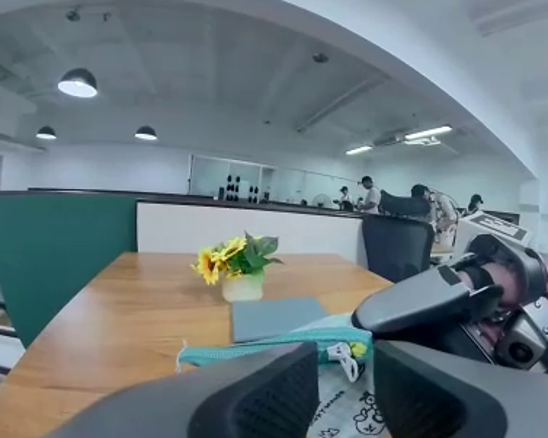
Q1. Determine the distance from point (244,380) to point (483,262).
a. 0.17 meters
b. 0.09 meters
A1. a.

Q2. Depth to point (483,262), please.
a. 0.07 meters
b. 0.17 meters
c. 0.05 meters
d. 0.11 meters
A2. d.

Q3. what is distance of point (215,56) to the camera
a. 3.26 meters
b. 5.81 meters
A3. a.

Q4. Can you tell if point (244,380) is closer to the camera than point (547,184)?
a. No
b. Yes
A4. b.

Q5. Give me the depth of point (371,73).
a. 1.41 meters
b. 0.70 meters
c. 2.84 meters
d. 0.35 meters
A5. c.

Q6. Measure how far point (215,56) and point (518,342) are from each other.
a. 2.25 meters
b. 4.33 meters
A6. b.

